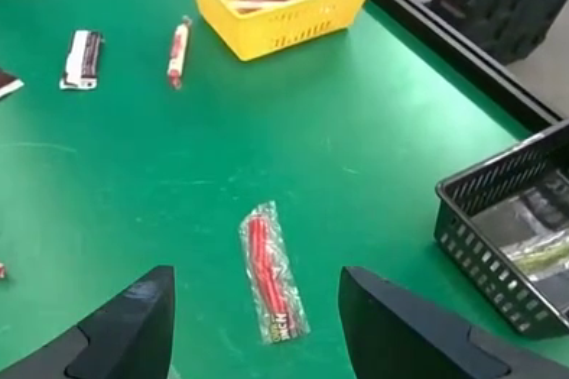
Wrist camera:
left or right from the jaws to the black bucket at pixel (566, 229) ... right
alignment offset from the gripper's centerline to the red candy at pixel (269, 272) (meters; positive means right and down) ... [0.02, 0.09]
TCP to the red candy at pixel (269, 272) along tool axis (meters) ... 0.18
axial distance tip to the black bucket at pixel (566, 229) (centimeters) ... 20
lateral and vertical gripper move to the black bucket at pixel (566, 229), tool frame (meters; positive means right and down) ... [0.23, 0.07]
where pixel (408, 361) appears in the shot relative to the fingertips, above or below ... below
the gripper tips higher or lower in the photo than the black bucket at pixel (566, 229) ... lower
